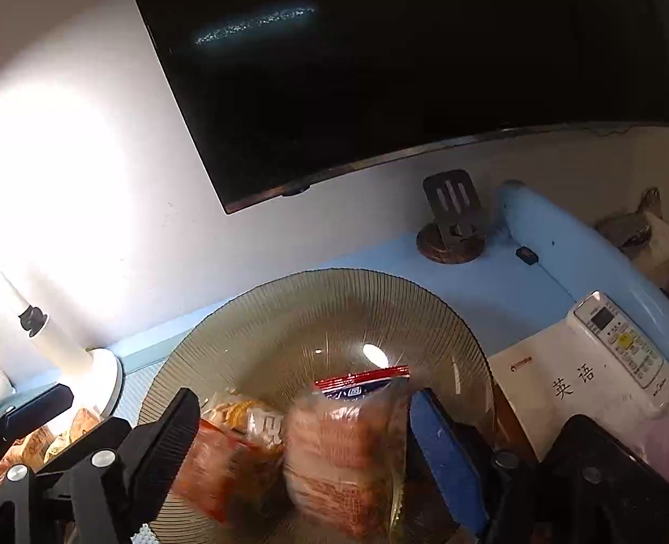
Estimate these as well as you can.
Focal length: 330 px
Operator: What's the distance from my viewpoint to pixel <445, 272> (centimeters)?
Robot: approx. 38.4 centimetres
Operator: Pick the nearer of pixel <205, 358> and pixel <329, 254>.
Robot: pixel <205, 358>
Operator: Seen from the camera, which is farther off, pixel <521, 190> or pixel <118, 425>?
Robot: pixel <521, 190>
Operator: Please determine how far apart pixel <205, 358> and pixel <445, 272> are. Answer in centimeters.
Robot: approx. 28.4 centimetres
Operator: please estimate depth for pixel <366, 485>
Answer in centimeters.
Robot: approx. 16.1 centimetres
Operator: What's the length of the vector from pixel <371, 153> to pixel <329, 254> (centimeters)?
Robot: approx. 19.5 centimetres
